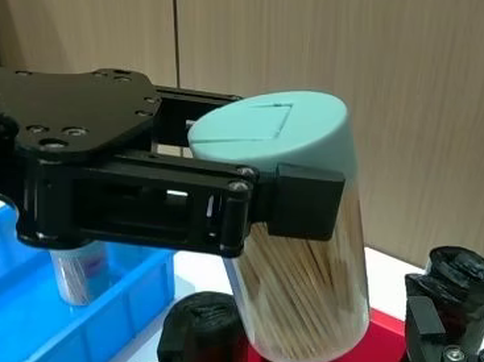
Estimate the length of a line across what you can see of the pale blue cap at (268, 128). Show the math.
Physical size ≈ 4.9 cm
Opposite edges: (200, 119), (353, 140)
Apparent size = √((353 − 200)² + (140 − 119)²) = 154 px
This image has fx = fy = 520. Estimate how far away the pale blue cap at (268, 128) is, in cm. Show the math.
Distance from the camera = focal length × physical size / apparent size = 520 × 4.9 / 154 = 16.5 cm
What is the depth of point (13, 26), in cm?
79.0
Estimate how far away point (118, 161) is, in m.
0.123
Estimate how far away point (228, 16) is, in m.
0.577
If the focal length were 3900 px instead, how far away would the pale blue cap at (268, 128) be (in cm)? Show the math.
Distance from the camera = focal length × physical size / apparent size = 3900 × 4.9 / 154 = 124.1 cm
